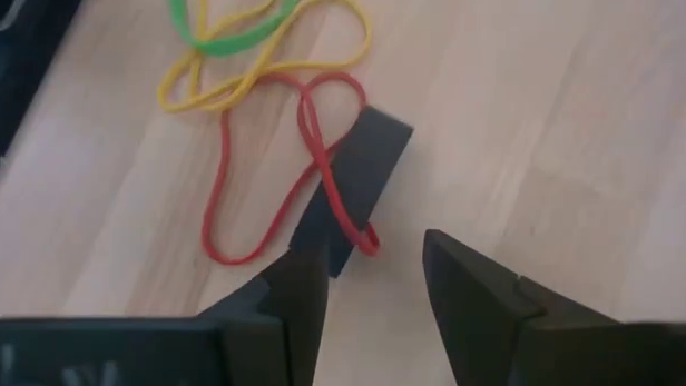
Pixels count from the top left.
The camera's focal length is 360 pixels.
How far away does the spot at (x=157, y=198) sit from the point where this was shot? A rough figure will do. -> 135 mm
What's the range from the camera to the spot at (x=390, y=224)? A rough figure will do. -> 134 mm
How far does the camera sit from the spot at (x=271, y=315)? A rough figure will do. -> 60 mm
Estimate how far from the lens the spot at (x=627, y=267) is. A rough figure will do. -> 132 mm
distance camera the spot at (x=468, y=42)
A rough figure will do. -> 139 mm
